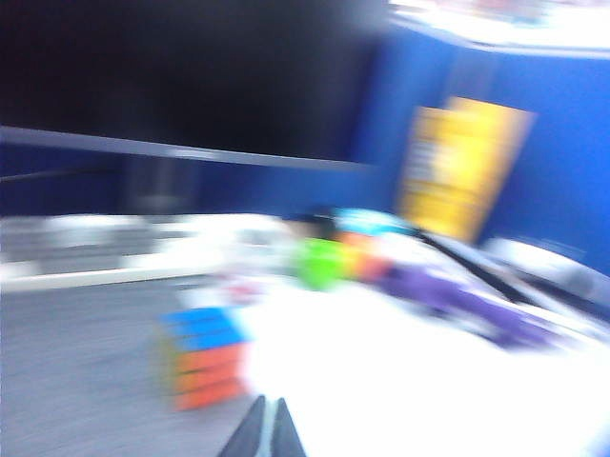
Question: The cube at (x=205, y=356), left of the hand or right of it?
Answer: left

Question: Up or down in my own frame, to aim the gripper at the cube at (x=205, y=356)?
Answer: down

